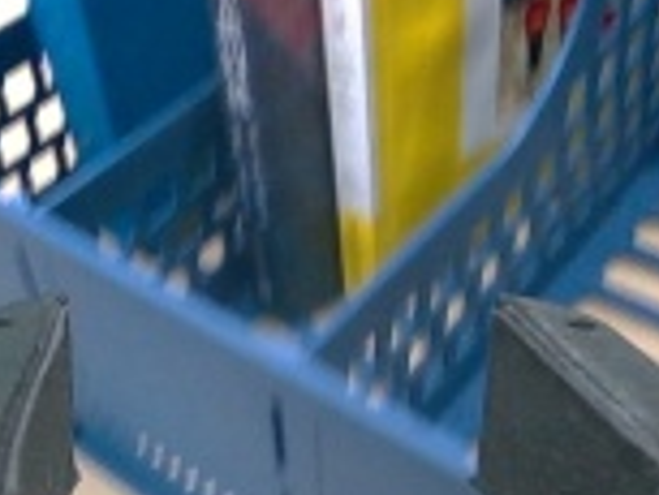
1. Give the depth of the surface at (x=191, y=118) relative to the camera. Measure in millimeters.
265 mm
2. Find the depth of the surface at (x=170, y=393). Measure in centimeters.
22.3 cm
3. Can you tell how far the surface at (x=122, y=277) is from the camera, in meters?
0.203 m
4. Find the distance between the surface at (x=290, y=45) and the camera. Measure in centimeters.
25.7 cm
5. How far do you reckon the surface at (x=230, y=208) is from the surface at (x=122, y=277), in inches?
3.8 in
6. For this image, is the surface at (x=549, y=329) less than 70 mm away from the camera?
no
